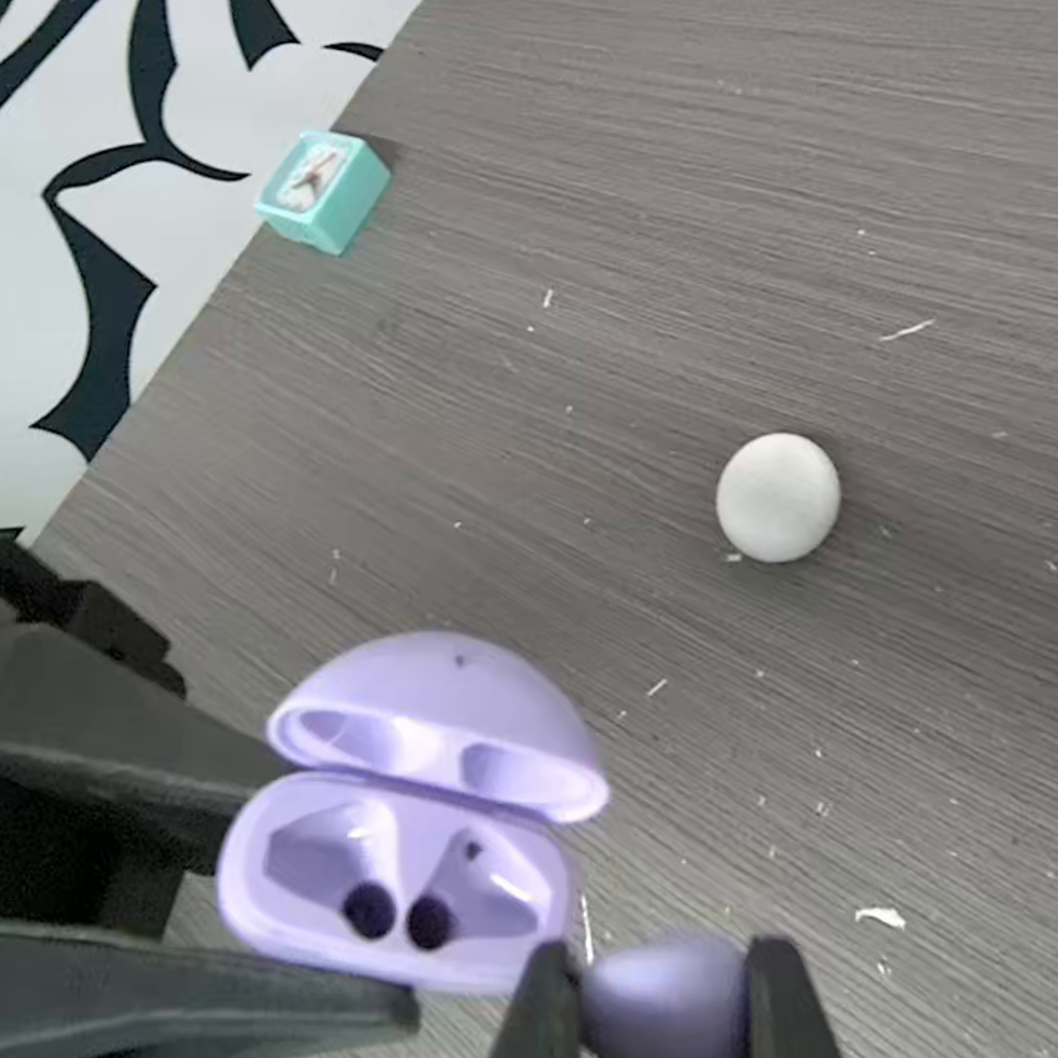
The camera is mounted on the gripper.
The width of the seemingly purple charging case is 3.9 centimetres.
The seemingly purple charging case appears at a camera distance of 13.6 centimetres.
